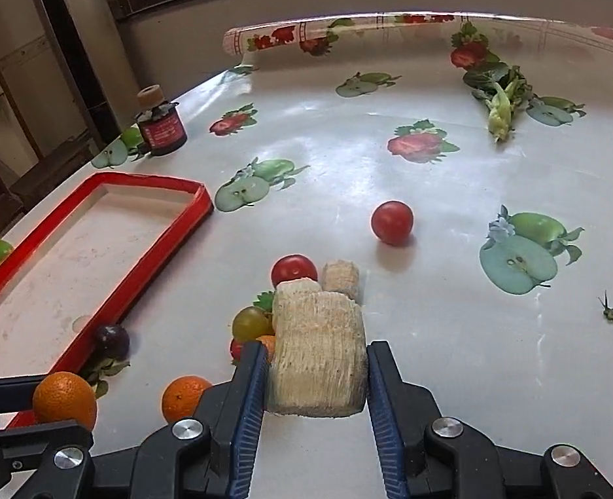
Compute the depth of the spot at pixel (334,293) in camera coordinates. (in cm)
It's 12.4 cm away.
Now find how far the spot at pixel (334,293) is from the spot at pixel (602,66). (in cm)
Just about 59.3 cm.
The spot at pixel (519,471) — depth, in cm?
The depth is 6.4 cm.
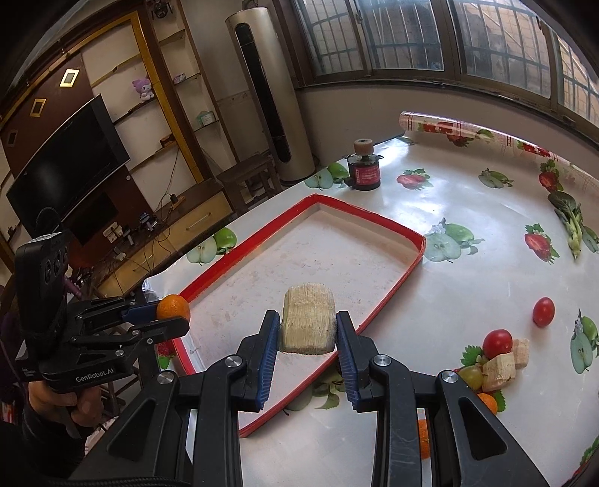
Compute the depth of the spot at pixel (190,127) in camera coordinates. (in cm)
It's 152.9 cm away.
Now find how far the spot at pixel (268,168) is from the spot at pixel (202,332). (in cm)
Just about 145.5 cm.
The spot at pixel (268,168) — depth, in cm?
The depth is 152.2 cm.
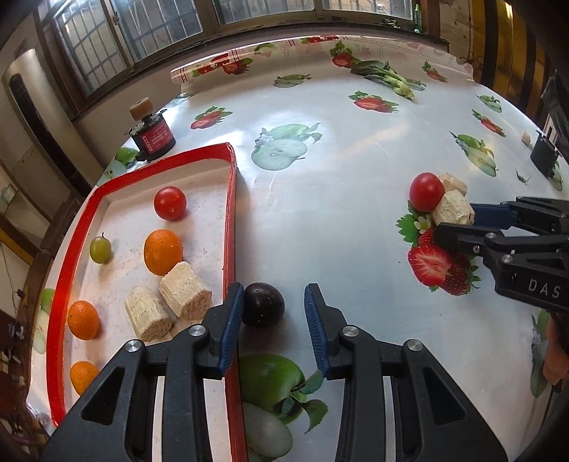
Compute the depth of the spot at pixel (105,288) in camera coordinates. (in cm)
It's 16.5 cm away.
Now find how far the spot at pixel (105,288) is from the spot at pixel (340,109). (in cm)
Just about 36.3 cm.
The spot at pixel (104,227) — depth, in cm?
The depth is 21.6 cm.
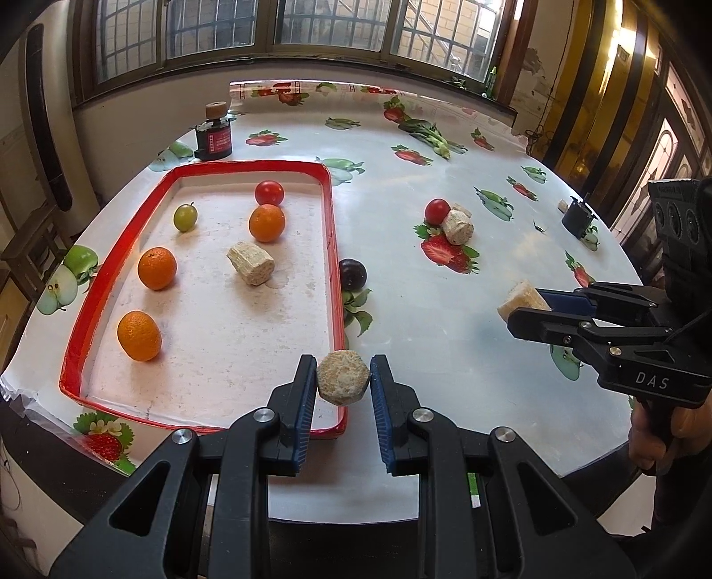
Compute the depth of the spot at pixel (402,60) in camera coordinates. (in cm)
It's 101.0 cm away.
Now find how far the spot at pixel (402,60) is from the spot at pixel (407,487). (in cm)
Just about 160.0 cm.
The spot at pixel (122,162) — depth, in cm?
The depth is 124.0 cm.
